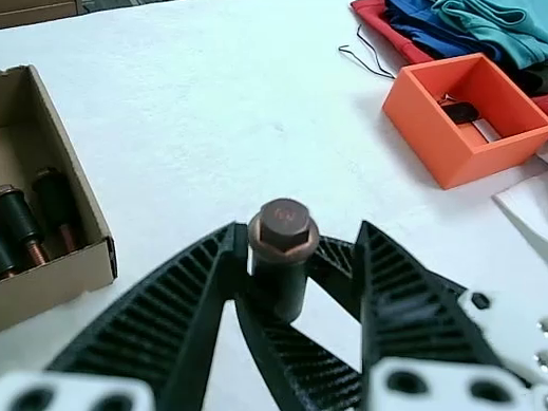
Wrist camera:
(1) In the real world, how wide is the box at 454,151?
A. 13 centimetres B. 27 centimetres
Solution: A.
